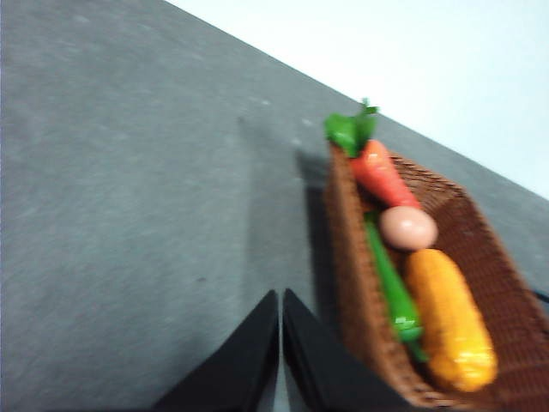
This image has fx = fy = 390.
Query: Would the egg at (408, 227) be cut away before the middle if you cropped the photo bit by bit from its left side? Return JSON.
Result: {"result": "no"}
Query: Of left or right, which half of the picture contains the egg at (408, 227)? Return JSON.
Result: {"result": "right"}
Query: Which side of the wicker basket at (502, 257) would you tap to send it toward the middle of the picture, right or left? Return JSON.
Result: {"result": "right"}
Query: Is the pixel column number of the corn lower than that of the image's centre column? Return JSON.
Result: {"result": "no"}
